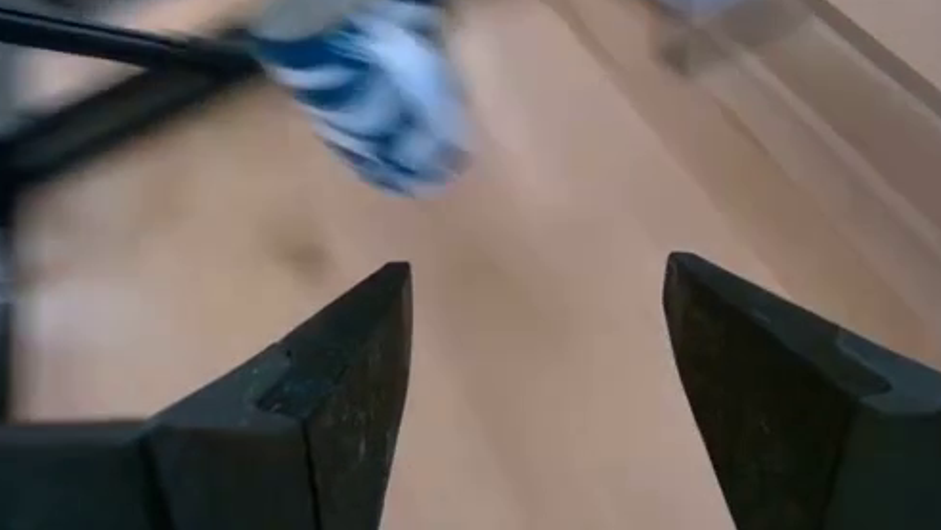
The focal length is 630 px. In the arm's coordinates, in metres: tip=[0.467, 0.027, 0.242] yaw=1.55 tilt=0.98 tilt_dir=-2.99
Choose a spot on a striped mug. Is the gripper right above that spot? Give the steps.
Striped mug: pixel (373, 87)
Spot straight below the gripper: (623, 502)
Error right in the image ~ -0.080 m
Error up in the image ~ 0.151 m
Image right, in the arm's axes = (cos(yaw), sin(yaw)) = (cos(1.55), sin(1.55)) = (0.021, 1.000)
Image up, in the arm's axes = (-sin(yaw), cos(yaw)) = (-1.000, 0.021)
Move = error right * image right + error up * image up = -0.080 * (0.021, 1.000) + 0.151 * (-1.000, 0.021) = (-0.153, -0.077) m
Goal = tip + move = (0.467, 0.027) + (-0.153, -0.077) = (0.314, -0.050) m
Distance to move = sqrt((-0.153)**2 + (-0.077)**2) = 0.171 m
Lined up (within 0.02 m)? 0.171 >= 0.02, so no
